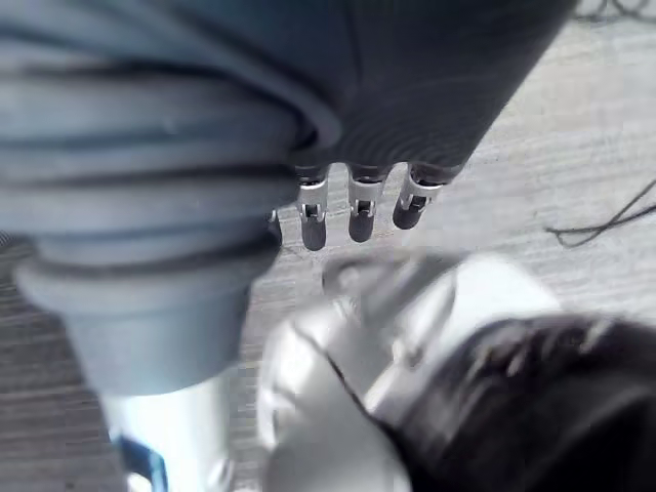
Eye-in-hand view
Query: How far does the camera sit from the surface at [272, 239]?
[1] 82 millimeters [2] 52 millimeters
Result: [1] 82 millimeters
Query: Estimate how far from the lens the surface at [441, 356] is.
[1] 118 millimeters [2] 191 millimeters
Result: [2] 191 millimeters
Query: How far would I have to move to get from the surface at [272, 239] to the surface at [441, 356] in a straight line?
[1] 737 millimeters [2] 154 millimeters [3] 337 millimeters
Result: [2] 154 millimeters
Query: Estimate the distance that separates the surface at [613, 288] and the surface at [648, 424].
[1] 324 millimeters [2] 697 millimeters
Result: [2] 697 millimeters
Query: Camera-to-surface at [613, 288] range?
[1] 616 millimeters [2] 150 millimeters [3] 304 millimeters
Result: [1] 616 millimeters
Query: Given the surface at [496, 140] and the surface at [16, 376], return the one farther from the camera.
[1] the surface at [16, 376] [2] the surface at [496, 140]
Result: [1] the surface at [16, 376]
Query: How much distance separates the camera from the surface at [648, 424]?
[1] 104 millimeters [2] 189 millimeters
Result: [1] 104 millimeters
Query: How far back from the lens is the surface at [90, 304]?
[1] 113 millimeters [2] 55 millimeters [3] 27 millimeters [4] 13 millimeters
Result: [2] 55 millimeters
